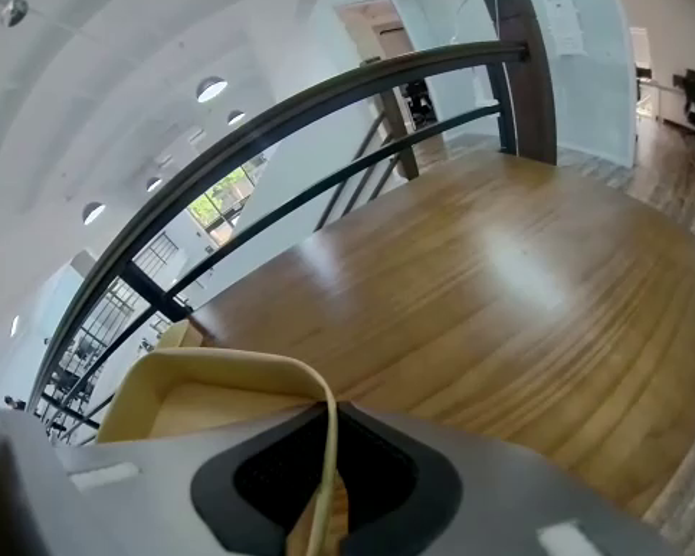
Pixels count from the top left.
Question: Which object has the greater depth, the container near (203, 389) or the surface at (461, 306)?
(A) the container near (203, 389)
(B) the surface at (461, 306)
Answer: B

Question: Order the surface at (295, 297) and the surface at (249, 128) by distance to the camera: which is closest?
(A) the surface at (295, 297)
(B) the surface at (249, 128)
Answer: A

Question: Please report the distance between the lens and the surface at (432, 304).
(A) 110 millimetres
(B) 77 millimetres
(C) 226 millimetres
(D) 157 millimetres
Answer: C

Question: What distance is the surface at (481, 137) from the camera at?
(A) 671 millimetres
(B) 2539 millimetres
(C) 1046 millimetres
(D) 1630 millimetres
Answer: B

